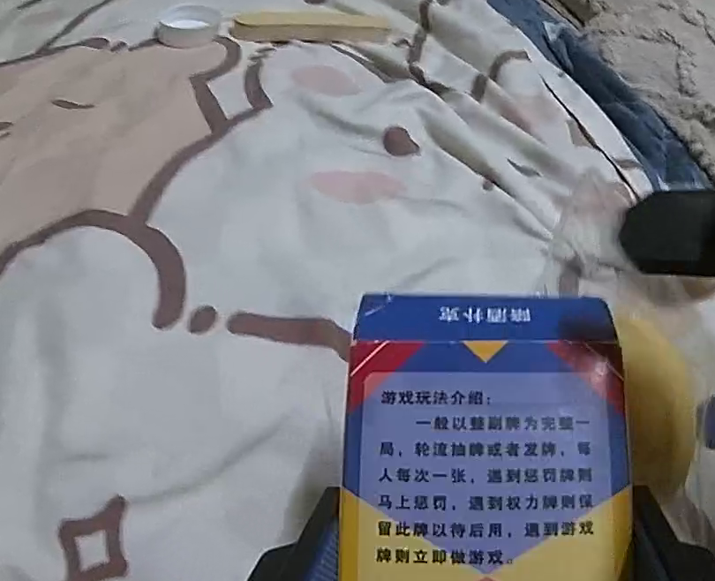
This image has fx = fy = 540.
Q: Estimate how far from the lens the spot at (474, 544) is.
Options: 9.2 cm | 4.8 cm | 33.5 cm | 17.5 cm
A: 9.2 cm
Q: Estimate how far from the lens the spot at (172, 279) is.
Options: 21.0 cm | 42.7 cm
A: 21.0 cm
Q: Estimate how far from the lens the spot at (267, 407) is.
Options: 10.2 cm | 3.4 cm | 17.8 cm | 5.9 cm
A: 17.8 cm
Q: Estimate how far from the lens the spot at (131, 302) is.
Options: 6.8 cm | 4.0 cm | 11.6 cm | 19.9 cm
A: 19.9 cm
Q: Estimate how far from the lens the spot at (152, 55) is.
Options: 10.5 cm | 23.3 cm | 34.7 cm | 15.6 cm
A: 34.7 cm
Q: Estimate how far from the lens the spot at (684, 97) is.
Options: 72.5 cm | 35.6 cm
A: 35.6 cm
